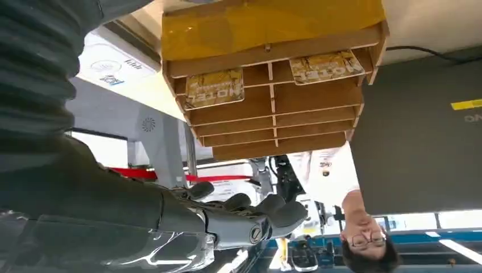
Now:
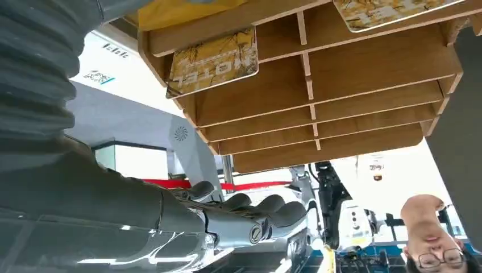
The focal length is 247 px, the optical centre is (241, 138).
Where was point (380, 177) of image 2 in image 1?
[328, 173]
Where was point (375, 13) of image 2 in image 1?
[309, 75]
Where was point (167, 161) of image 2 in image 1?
[128, 151]
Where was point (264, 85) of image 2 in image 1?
hidden
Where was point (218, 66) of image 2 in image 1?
[219, 92]
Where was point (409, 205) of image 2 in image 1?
[348, 198]
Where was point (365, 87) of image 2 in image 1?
[308, 107]
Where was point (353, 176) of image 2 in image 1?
[306, 172]
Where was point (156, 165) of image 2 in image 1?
[117, 154]
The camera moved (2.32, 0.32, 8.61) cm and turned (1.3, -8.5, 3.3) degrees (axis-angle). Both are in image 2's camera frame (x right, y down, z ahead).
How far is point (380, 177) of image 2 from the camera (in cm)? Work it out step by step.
In image 1: (328, 173)
Lens distortion: small
Corrected for the turn = (328, 173) rotated by (-1.3, 8.5, -3.3) degrees = (374, 175)
Disparity in x = 374 - 380 = -6 px, too small to triangulate
Depth ~ 92.2 cm
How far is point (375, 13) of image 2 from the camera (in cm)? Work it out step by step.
In image 1: (309, 75)
Lens distortion: small
Corrected for the turn = (309, 75) rotated by (-1.3, 8.5, -3.3) degrees = (346, 73)
Disparity in y = 73 - 13 = 60 px
Pixels from centre = 73 - 138 = -65 px
Depth = (focal length * move down - pixels from centre * move ahead) / disparity = (247 * 0.32 - (-65) * 8.61) / 60 = (79.04 - (-559.65)) / 60 = 638.69 / 60 = 10.6 cm
